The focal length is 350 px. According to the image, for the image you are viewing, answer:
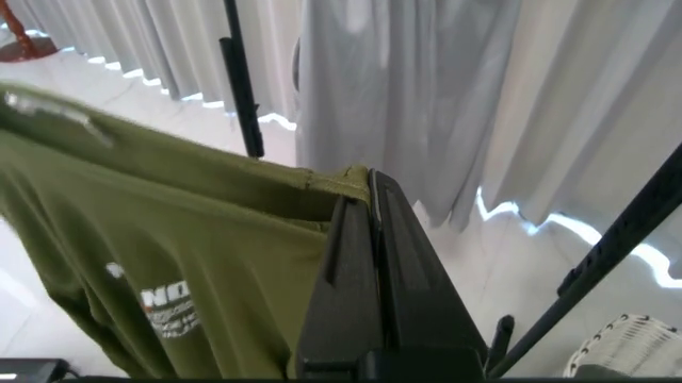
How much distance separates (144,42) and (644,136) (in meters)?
2.245

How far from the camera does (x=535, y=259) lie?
117.7 cm

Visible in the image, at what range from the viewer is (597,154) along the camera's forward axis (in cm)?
105.8

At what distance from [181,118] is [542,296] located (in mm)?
1797

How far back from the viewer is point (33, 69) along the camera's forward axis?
229.1 centimetres

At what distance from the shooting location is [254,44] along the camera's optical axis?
150.1 centimetres

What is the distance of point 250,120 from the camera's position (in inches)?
31.73

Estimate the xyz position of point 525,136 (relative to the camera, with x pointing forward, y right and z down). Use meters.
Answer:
(1.090, 0.588, -0.176)

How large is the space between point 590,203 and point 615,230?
2.710ft

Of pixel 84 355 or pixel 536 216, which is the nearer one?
pixel 84 355

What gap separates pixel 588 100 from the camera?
0.956 meters

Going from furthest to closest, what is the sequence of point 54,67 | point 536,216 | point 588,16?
point 54,67 > point 536,216 > point 588,16

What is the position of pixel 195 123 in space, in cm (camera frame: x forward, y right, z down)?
(178.0, -74.0, -35.2)

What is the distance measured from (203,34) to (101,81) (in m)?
1.033

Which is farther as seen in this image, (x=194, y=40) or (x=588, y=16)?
(x=194, y=40)

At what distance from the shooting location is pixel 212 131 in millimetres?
1728

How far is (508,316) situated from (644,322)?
1.479 ft

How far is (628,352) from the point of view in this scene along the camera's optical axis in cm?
61.6

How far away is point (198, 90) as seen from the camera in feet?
6.395

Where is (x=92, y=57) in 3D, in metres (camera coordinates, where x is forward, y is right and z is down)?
(2.382, -1.716, -0.934)

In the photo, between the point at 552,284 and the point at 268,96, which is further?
the point at 268,96

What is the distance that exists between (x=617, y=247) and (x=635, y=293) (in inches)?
32.98

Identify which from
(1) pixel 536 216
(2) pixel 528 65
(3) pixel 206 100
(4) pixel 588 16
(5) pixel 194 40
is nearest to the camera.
(4) pixel 588 16
